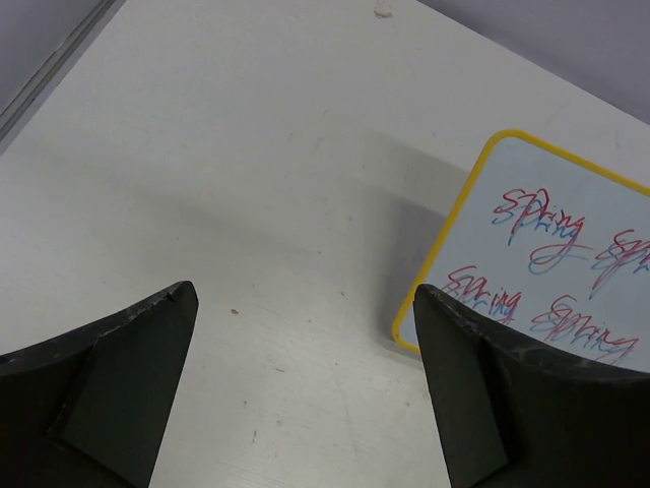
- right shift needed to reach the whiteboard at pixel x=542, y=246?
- Yes.
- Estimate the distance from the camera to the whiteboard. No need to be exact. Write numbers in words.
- Thirty-four centimetres.
